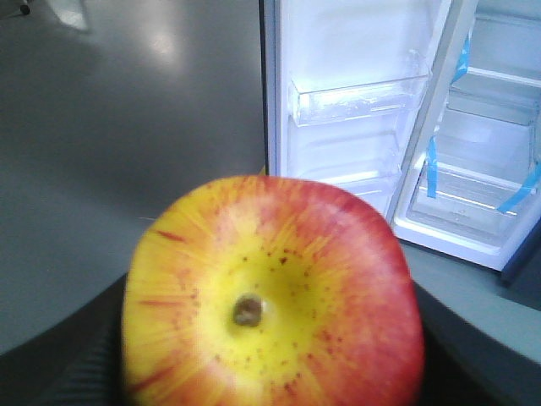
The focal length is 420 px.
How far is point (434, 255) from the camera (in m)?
1.45
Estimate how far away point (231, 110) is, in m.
2.04
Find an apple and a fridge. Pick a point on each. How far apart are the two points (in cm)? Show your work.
Apple: pixel (271, 295), depth ~ 8.7 cm
Fridge: pixel (402, 101), depth ~ 90.7 cm
Gap in the image plane ~ 35.8 cm
Depth gap = 90.7 - 8.7 = 82.0 cm
Straight-line distance = sqrt(gap in the image plane**2 + depth gap**2) = sqrt(35.8**2 + 82.0**2) = 89.5 cm
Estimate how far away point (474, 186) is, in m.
1.24
